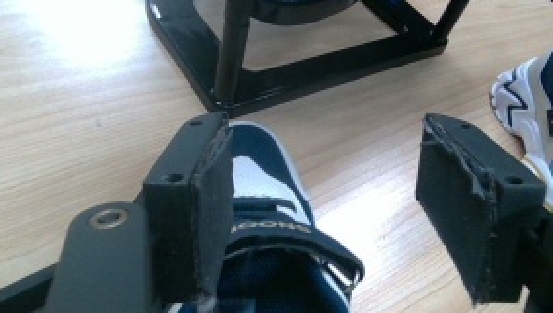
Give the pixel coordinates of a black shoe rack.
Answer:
(305, 26)

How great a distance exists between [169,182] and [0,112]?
0.826ft

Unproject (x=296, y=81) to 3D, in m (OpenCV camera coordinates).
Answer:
(0.016, -0.060, 0.335)

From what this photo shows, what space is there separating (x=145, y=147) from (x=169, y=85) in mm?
61

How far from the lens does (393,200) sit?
29.6 cm

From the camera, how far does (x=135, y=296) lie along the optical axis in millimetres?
58

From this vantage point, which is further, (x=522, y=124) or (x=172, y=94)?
(x=522, y=124)

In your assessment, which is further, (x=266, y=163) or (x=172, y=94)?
(x=172, y=94)

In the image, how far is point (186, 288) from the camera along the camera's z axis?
0.273ft

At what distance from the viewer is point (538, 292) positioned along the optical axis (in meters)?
0.07

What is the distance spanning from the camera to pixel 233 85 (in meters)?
0.29

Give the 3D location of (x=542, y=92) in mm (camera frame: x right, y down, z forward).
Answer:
(220, -52, 337)

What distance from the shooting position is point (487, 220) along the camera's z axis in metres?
0.08

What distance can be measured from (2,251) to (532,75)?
15.86 inches

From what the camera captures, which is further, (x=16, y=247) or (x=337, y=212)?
(x=337, y=212)

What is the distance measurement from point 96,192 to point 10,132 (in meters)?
0.07

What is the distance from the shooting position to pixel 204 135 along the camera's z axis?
0.10 metres

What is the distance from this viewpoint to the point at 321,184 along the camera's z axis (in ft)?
0.96
